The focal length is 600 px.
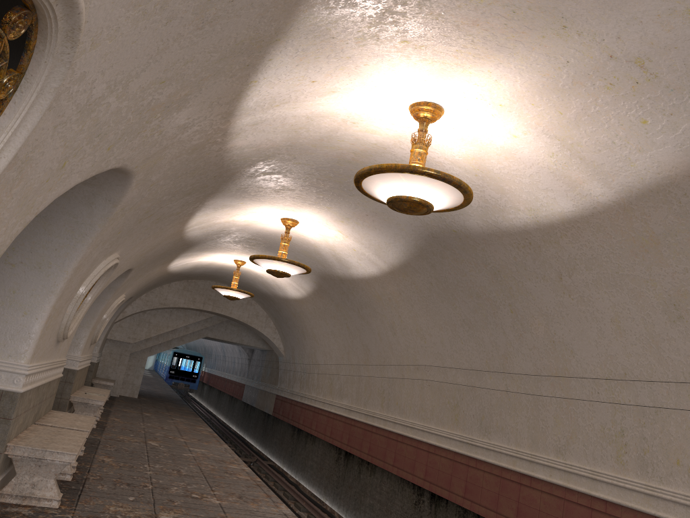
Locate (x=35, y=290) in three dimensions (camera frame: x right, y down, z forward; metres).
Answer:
(-2.88, 0.29, 5.56)

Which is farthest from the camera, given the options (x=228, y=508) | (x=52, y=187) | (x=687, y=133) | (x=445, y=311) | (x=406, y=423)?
(x=406, y=423)

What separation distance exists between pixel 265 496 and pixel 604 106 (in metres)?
6.23

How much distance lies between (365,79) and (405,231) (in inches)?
146

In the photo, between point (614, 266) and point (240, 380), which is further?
point (240, 380)

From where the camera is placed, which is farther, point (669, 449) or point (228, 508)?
point (228, 508)

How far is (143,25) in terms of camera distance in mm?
2577

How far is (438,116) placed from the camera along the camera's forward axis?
16.9 feet

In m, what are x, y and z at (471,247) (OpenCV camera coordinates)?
(1.55, -0.14, 7.31)

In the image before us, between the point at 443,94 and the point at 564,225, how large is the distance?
191 cm

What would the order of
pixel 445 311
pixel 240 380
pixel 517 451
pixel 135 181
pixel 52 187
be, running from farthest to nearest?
pixel 240 380 > pixel 445 311 > pixel 517 451 > pixel 135 181 > pixel 52 187

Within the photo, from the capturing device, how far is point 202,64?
3478 millimetres

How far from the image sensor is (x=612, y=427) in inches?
237

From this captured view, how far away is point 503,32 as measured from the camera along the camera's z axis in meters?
3.94

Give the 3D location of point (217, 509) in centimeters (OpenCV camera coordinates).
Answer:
(-142, 279, 666)

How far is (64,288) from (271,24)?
11.8ft

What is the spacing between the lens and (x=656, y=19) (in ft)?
11.5

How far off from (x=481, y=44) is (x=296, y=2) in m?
1.47

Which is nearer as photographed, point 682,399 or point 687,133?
point 687,133

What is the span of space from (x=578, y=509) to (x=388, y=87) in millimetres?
4746

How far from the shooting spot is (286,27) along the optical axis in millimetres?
3545

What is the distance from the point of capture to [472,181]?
619cm

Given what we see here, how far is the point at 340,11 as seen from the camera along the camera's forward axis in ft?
11.7
